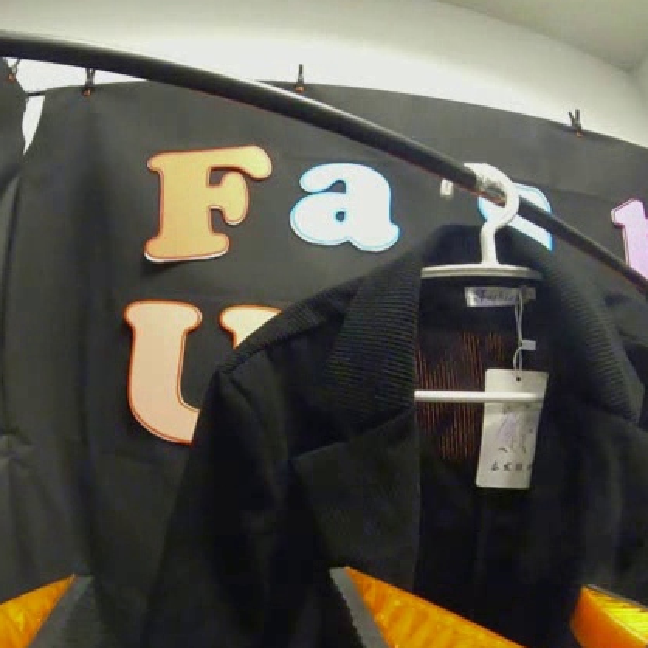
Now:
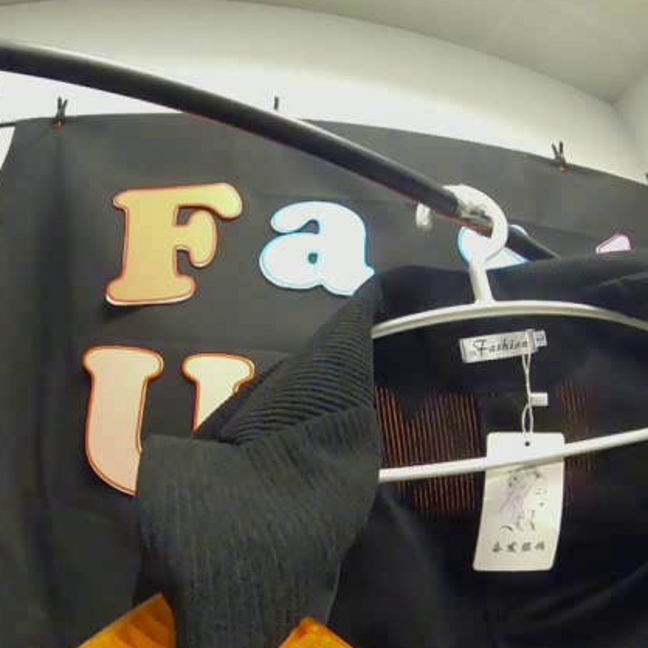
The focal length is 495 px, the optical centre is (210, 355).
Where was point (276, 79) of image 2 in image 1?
[298, 47]
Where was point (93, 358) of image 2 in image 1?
[134, 313]
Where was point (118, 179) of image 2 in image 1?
[151, 143]
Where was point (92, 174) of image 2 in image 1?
[124, 139]
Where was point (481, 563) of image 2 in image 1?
[481, 481]
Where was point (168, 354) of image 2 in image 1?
[205, 307]
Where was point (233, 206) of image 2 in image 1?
[263, 168]
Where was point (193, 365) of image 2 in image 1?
[229, 316]
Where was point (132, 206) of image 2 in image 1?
[166, 169]
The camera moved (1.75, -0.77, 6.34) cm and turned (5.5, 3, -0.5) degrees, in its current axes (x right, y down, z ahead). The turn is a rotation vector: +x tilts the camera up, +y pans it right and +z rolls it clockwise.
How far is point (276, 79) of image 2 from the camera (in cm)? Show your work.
Same point in image 1: (298, 47)
Lens distortion: too large to triangulate
Estimated depth ~ 196.8 cm
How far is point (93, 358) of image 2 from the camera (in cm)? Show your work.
Same point in image 1: (134, 313)
Lens distortion: too large to triangulate
Estimated depth ~ 92.8 cm
